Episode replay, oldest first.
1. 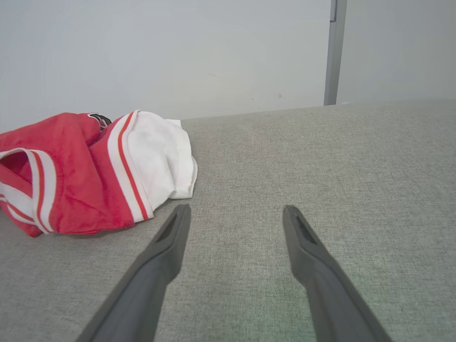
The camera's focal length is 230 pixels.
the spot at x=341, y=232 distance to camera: 16.3 centimeters
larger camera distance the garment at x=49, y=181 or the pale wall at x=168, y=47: the pale wall
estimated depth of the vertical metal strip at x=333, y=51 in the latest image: 52.3 centimeters
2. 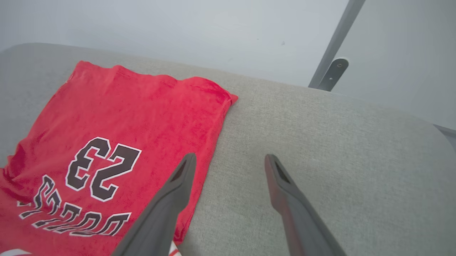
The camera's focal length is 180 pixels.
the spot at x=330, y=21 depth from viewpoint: 36.7 centimeters
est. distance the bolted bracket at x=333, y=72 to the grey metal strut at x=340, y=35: 11.8 centimeters
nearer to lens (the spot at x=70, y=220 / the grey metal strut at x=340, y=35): the spot at x=70, y=220
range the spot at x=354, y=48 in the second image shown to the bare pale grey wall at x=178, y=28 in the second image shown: 46.4 centimeters
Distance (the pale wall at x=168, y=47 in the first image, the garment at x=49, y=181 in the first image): 42.9 centimeters
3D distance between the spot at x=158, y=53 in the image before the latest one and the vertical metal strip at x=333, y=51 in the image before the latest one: 39.6 centimeters
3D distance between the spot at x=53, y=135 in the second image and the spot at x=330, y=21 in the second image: 56.9 centimeters
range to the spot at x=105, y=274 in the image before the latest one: 16.5 centimeters
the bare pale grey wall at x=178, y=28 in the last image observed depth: 48.1 centimeters
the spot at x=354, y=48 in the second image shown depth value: 43.4 centimeters
